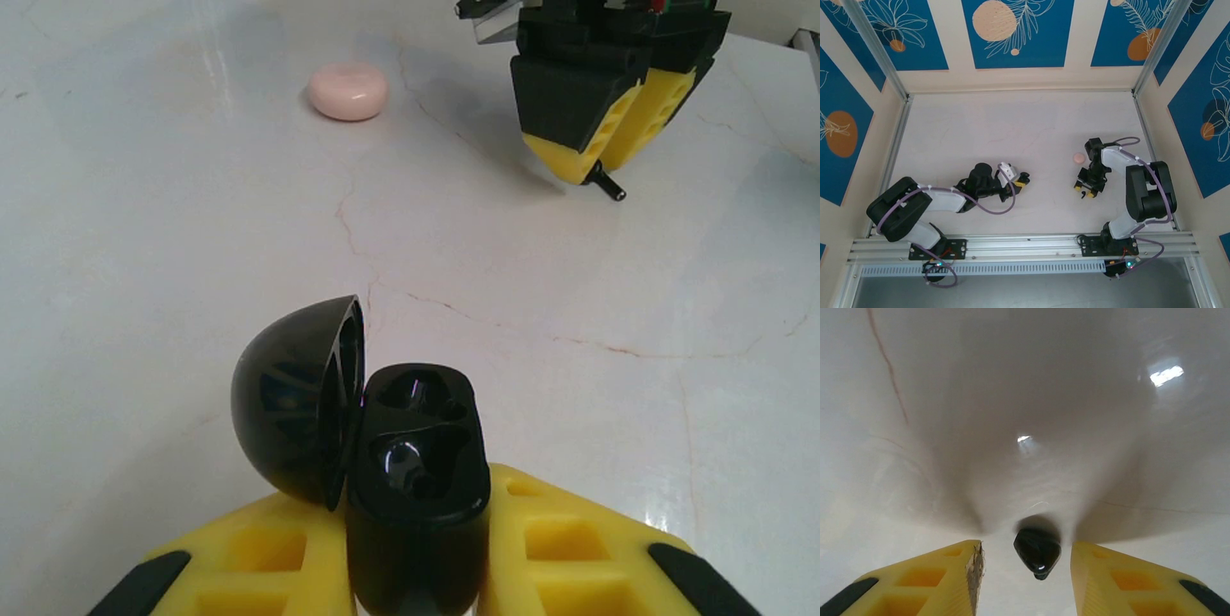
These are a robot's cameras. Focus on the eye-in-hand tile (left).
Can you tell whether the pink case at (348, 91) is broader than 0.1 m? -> No
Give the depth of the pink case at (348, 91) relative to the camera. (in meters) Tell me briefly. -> Measured from the camera, the pink case at (348, 91) is 0.298 m away.
